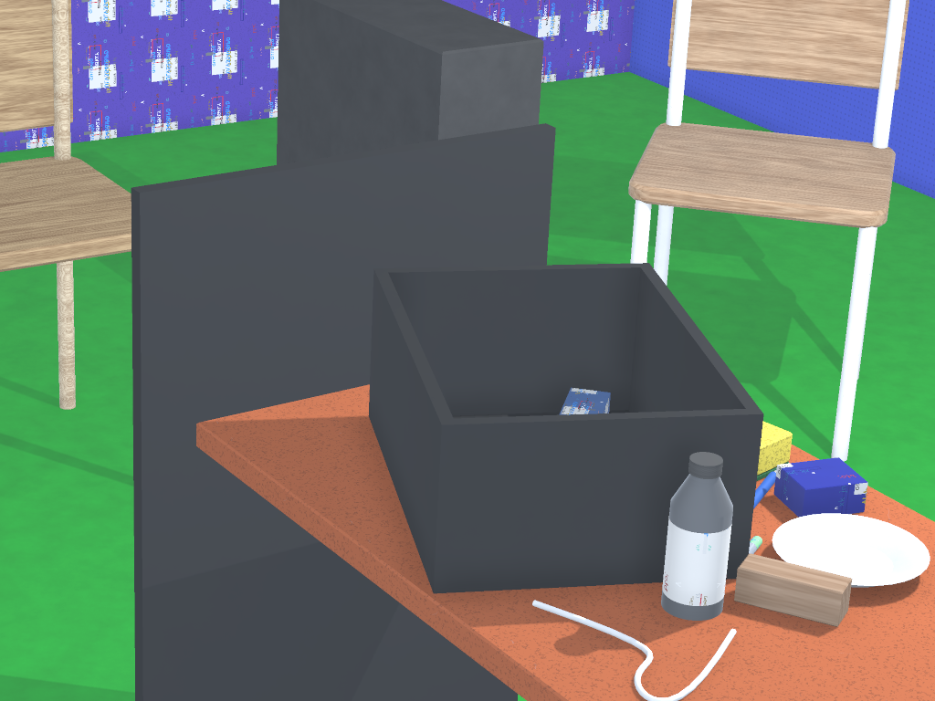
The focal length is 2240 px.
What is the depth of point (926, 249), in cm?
496.9
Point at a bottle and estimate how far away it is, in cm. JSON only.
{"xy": [698, 542], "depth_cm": 200.1}
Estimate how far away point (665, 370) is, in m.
2.313
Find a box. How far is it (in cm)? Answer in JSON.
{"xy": [820, 487], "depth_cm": 222.5}
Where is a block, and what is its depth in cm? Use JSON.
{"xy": [793, 590], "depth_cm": 203.8}
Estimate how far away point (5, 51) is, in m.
3.659
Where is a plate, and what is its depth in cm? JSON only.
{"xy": [852, 548], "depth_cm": 217.2}
